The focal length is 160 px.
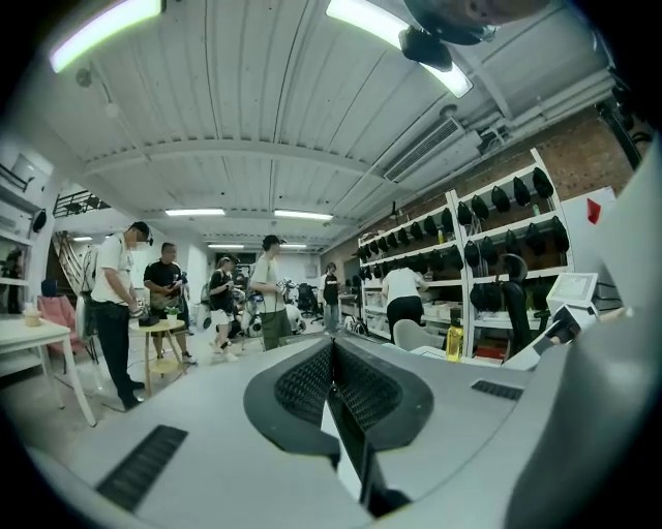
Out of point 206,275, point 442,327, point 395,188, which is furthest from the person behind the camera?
point 206,275

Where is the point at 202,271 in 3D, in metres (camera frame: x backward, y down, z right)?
(-4.342, 0.300, -4.239)

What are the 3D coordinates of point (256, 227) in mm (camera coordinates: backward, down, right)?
(-4406, -1039, -2236)

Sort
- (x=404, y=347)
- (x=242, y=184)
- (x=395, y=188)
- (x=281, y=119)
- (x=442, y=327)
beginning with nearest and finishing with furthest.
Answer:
(x=404, y=347), (x=281, y=119), (x=442, y=327), (x=242, y=184), (x=395, y=188)

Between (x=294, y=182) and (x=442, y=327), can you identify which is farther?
(x=294, y=182)

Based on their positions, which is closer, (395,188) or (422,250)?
(422,250)

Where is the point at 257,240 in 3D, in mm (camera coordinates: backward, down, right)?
(-4947, -740, -2454)

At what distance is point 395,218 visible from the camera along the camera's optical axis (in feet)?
8.284

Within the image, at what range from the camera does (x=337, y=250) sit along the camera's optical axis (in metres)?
5.044

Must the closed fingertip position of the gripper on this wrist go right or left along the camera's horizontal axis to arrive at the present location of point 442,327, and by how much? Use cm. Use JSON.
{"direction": "right", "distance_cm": 135.1}

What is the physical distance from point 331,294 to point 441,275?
228.7cm

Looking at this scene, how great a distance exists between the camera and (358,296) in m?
3.906

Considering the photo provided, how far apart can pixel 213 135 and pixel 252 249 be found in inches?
159.98

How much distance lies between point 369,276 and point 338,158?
6.828ft

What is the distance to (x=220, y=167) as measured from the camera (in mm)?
1963

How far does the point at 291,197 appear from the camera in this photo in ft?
10.417

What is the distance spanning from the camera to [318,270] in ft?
17.113

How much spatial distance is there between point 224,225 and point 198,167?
240.0 cm

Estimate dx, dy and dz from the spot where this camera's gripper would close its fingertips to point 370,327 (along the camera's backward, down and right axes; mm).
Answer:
(-2745, 1207, 777)

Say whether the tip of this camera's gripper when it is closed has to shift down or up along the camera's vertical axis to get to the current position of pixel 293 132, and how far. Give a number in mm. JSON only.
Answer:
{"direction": "up", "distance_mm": 1682}

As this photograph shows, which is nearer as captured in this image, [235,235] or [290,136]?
[290,136]

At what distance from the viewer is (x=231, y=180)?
2.310 meters

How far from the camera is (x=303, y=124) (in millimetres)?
1503

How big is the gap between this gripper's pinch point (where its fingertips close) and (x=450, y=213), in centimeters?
196.3

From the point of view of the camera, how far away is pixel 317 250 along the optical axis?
5321mm

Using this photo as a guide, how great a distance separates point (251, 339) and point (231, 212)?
2.923 metres

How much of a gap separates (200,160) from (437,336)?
3.545 meters
